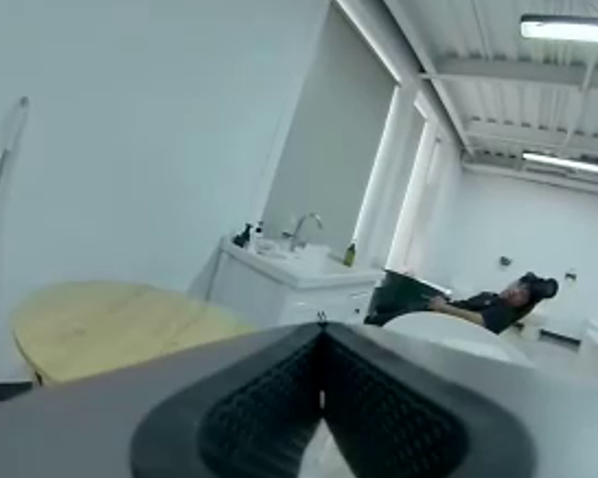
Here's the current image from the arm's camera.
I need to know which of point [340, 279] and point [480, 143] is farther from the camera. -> point [480, 143]
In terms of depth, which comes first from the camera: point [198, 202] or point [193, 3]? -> point [193, 3]
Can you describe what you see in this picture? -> Beyond your dark gripper fingers is a tilted view of a white room with a rounded yellowish wooden table, a sink on a white cabinet, a person in dark clothes and a black cap, and bright ceiling lights.
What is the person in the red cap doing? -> The person's cap is black, not red, and they seem to be sitting or leaning by a round white surface.
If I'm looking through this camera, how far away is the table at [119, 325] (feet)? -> 2.3
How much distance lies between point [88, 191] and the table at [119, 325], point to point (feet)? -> 1.9
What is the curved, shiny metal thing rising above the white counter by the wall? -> It is a faucet.
